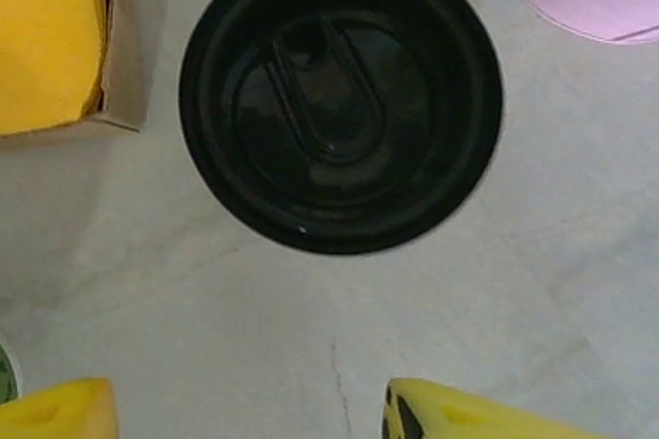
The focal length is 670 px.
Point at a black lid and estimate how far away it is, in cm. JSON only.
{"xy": [340, 96], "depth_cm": 20.8}
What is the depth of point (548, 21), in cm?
24.4
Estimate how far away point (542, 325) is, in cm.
24.6
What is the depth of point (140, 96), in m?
0.242
